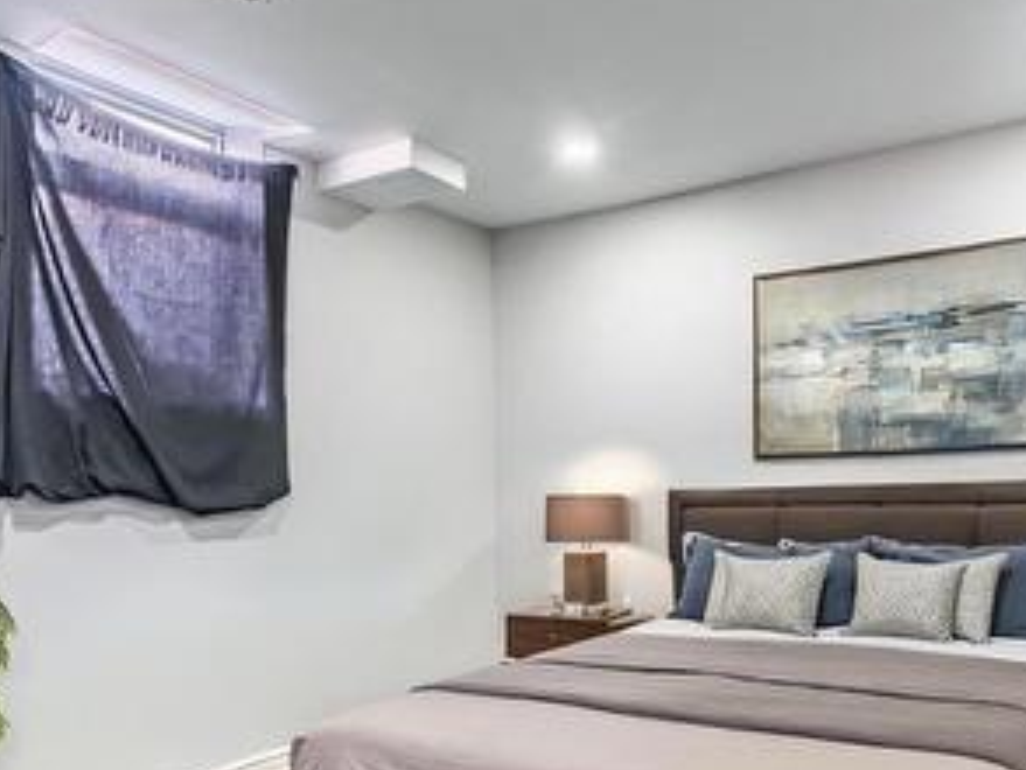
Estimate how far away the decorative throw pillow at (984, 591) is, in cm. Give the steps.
Endpoints: (986, 552), (968, 642)
Physical size ≈ 34.7 cm
Size in pixels = √((986 - 968)² + (642 - 552)²) = 92 px
Focal length ≈ 840 px
Distance = focal length × physical size / size in pixels = 840 × 34.7 / 92 = 316.8 cm
